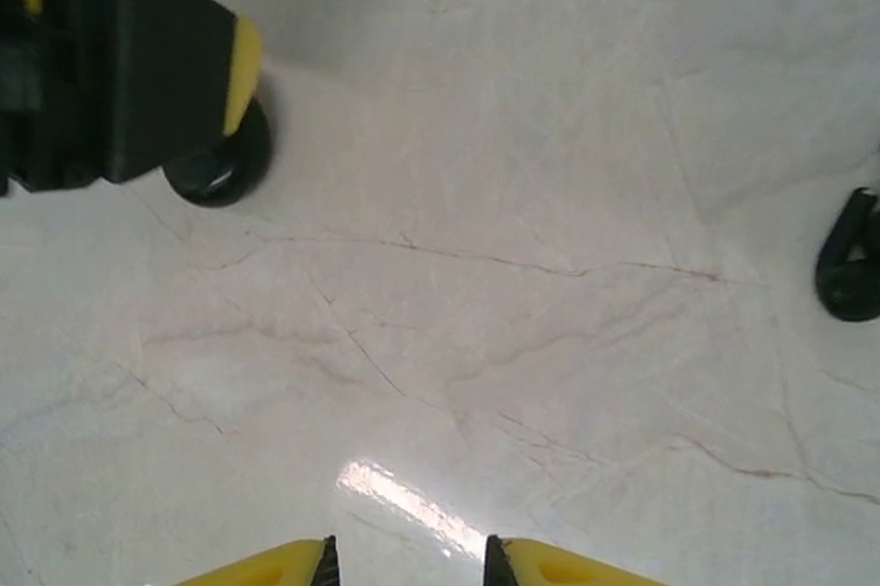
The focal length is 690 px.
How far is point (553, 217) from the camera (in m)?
0.212
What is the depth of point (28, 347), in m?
0.353
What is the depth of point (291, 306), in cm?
26.4
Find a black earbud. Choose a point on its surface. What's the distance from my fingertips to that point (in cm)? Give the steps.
Where the fingertips would meet: pixel (410, 574), depth ≈ 9.3 cm
Black earbud: pixel (852, 287), depth ≈ 16.5 cm
Ahead = object depth - fingertip depth = 16.5 - 9.3 = 7.2 cm
Right of the fingertips ≈ 10.8 cm
Down from the fingertips ≈ -4.2 cm
Distance = √(ahead² + right² + down²) = √(7.2² + 10.8² + (-4.2)²) = 13.6 cm
